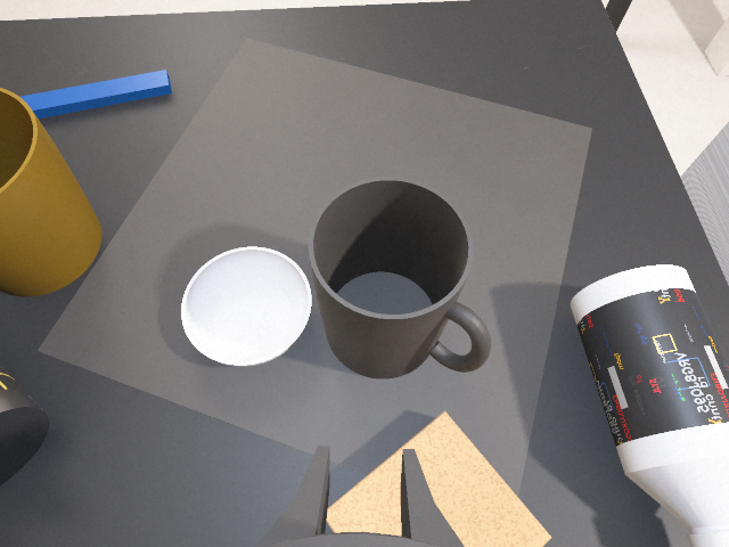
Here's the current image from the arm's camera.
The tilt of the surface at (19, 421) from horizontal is 90°.
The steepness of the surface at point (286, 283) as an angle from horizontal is 42°.
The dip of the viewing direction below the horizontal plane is 63°.
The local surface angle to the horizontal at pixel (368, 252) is 88°.
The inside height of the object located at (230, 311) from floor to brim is 0.019 m.
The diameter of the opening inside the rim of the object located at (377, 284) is 0.077 m.
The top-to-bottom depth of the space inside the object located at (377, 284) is 0.100 m.
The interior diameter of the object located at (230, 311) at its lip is 0.078 m.
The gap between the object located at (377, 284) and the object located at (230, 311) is 0.007 m.
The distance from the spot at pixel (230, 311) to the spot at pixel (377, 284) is 0.101 m.
